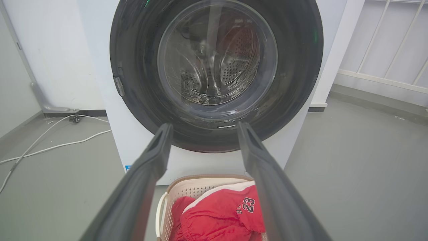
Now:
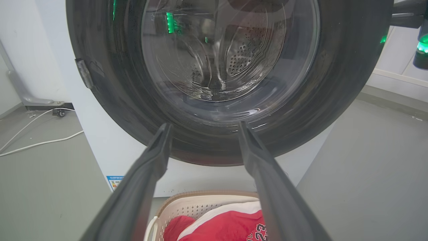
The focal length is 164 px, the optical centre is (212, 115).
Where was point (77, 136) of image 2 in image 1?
[93, 138]
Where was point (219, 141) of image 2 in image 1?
[213, 133]
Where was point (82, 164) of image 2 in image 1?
[99, 161]
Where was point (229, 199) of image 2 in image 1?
[223, 182]
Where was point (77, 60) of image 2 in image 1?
[114, 76]
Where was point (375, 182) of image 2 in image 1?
[353, 172]
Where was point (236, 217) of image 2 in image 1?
[228, 193]
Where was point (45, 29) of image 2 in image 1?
[91, 56]
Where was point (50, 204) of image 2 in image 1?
[75, 193]
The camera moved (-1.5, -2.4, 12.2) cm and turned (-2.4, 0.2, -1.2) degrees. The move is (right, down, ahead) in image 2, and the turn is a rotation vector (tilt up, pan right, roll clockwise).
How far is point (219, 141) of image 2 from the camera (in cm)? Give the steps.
Match in image 1: (213, 133)
Lens distortion: small
Without the rotation = (213, 133) rotated by (2.4, -0.2, 1.2) degrees = (212, 126)
Shift in y = 126 - 141 = -15 px
Pixels from centre = 126 - 115 = 11 px
Depth = (focal length * move down - pixels from centre * move ahead) / shift = (164 * (-2.4) - 11 * 12.2) / (-15) = (-393.6 - 134.2) / (-15) = -527.8 / (-15) = 35.2 cm
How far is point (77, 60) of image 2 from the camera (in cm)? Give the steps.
Match in image 1: (114, 76)
Lens distortion: too large to triangulate
Estimated depth ~ 24.2 cm
